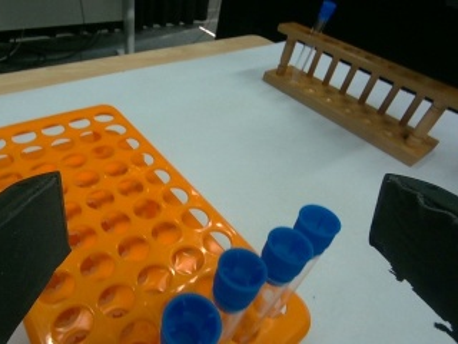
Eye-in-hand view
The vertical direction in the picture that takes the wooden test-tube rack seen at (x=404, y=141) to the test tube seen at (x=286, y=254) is down.
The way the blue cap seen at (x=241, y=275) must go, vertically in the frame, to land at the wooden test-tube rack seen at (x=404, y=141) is up.
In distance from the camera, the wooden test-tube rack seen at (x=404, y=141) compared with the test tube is farther.
